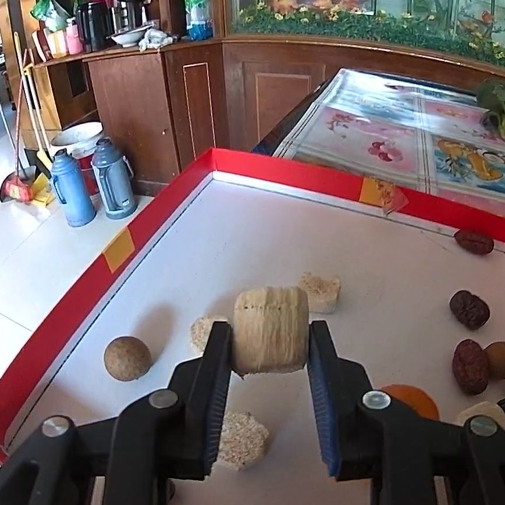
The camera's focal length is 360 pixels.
Comparing the tan ridged chunk with the red tray, the nearer to the camera is the tan ridged chunk.
